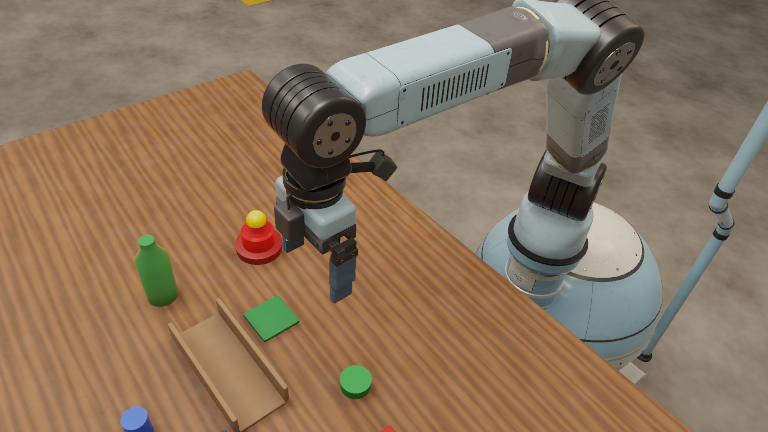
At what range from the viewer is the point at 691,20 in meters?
4.473

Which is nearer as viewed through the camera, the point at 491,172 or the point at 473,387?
the point at 473,387

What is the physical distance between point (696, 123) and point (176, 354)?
3.283 meters

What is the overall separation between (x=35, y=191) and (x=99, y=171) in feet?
0.473

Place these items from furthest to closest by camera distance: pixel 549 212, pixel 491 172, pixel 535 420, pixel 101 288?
pixel 491 172
pixel 549 212
pixel 101 288
pixel 535 420

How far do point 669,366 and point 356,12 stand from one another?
3.139 m

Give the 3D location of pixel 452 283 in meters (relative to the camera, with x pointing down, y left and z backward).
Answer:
(0.143, -0.145, -1.233)

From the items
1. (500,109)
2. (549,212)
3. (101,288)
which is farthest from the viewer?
(500,109)

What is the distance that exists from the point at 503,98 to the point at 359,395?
2.736 metres

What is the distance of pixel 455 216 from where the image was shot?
2.656m

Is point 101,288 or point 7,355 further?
point 101,288

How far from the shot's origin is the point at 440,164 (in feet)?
9.630

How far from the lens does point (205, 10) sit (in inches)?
159.78

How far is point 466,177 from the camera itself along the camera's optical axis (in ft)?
9.420

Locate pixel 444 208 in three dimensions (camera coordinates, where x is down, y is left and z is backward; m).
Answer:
(-0.035, -0.280, -2.692)

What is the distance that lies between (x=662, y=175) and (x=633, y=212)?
38.8 centimetres

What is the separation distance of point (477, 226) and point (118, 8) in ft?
9.885

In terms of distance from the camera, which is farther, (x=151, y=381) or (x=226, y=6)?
(x=226, y=6)

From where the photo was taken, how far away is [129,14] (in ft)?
12.921

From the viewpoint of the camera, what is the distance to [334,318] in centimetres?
114.6

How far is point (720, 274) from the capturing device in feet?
8.179

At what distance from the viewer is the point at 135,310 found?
44.49 inches

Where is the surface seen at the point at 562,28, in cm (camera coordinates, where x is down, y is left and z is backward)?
(-22.0, -21.0, -68.4)
